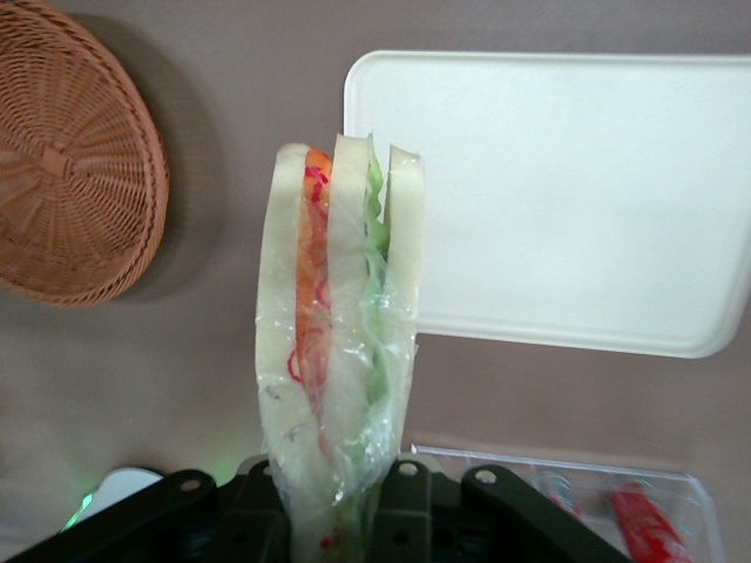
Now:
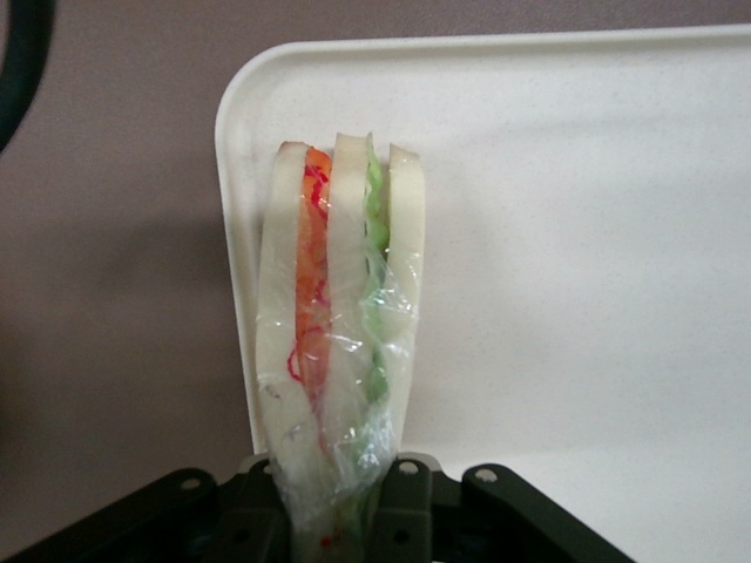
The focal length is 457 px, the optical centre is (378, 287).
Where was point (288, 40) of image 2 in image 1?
[377, 48]
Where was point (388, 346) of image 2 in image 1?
moved
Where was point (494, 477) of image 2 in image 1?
on the gripper
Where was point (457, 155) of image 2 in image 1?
[444, 103]
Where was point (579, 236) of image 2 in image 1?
[496, 144]
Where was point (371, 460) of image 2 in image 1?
moved
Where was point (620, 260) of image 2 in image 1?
[514, 157]
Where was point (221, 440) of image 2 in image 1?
hidden
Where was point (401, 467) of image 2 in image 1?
on the gripper
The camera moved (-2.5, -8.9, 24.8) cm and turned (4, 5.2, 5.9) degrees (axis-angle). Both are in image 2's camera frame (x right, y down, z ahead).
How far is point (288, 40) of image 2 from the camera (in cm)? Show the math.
Same point in image 1: (377, 48)
Lens distortion: small
Without the rotation = (377, 48) rotated by (-4, -5.2, -5.9) degrees = (314, 89)
Shift in y = 89 − 40 = 49 px
Pixels from centre = 89 − 287 = -198 px
Depth = (focal length × move down − pixels from centre × move ahead) / shift = (457 × (-8.9) − (-198) × 24.8) / 49 = (-4067.3 − (-4910.4)) / 49 = 843.1 / 49 = 17.2 cm
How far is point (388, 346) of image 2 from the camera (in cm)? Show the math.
Same point in image 1: it moved, so can't triangulate
Depth ≈ 12.2 cm
